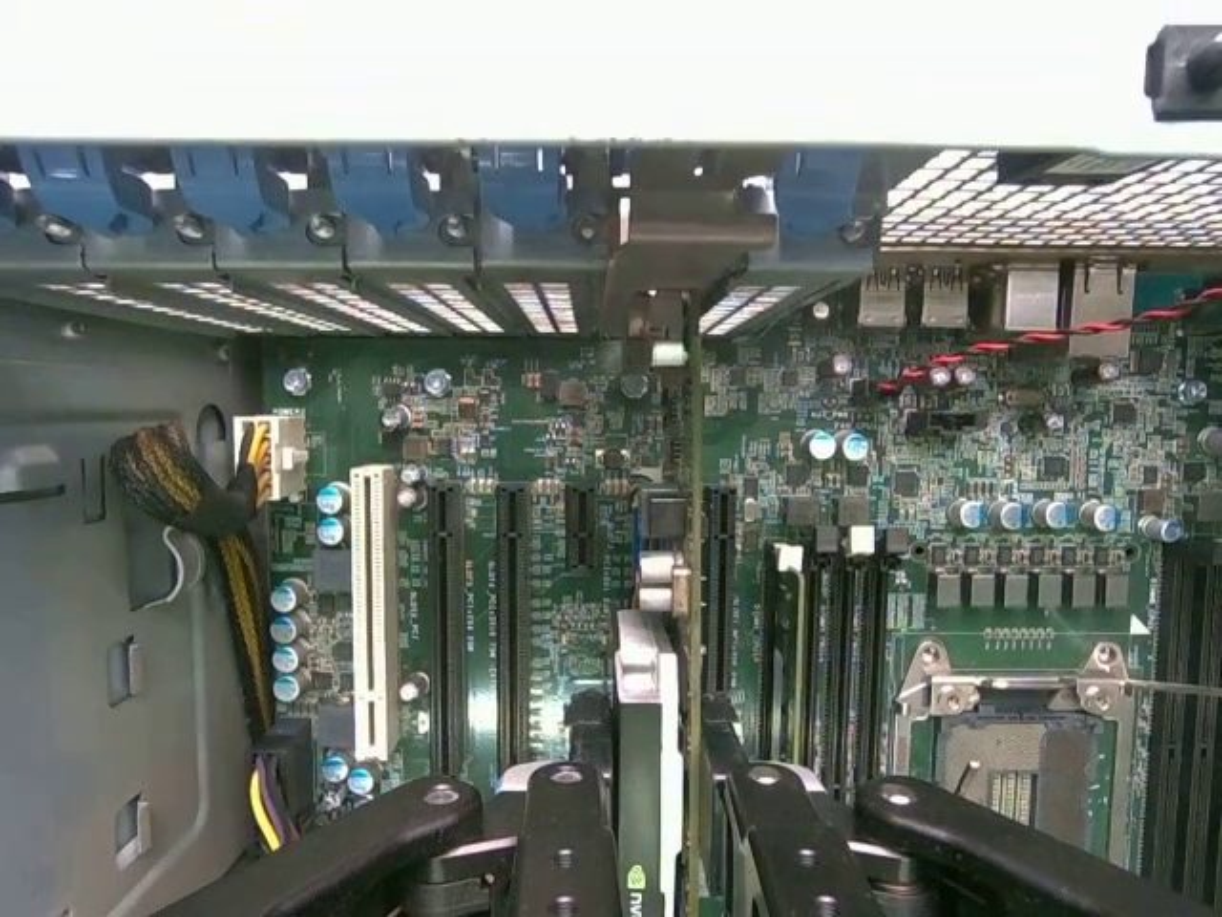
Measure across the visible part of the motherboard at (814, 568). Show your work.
Physical span: about 27.5 cm
Edges: (272, 537), (1161, 588)
Span in pixels = sqrt((1161 - 272)^2 + (588 - 537)^2) = 890 px
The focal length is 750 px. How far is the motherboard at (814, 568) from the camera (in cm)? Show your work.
Depth = focal length * physical span / span in pixels = 750 * 27.5 / 890 = 23.2 cm
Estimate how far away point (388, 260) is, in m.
0.116
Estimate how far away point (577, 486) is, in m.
0.218
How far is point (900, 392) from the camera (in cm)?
20.8
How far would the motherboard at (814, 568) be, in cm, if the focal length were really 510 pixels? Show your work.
Depth = focal length * physical span / span in pixels = 510 * 27.5 / 890 = 15.8 cm
